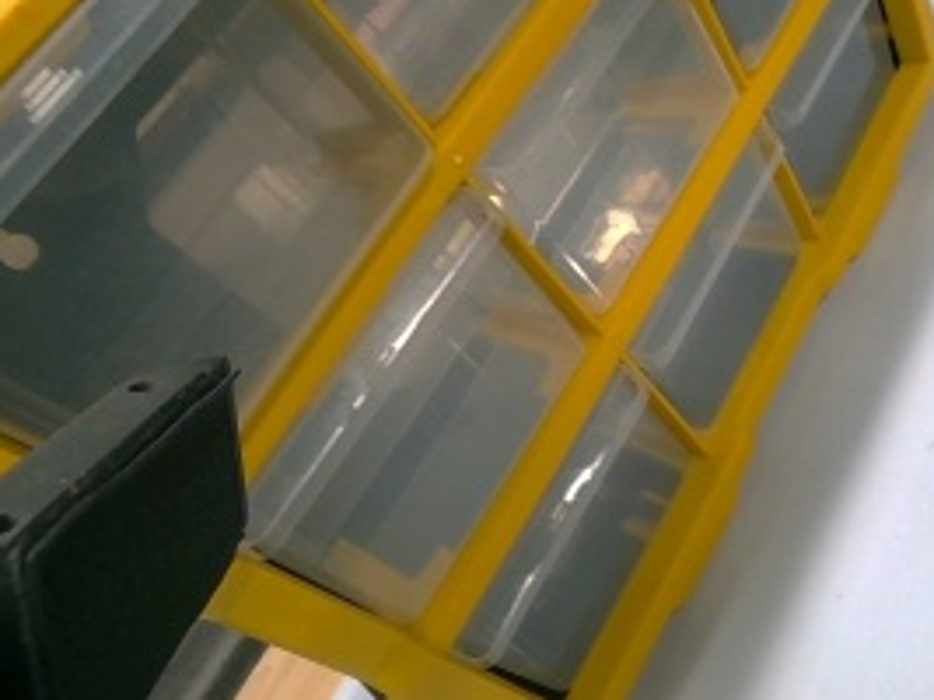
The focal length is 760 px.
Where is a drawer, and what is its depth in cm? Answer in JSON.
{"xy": [383, 474], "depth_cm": 21.9}
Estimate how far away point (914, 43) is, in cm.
38.5
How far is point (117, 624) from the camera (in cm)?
6.7
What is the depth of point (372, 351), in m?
0.20
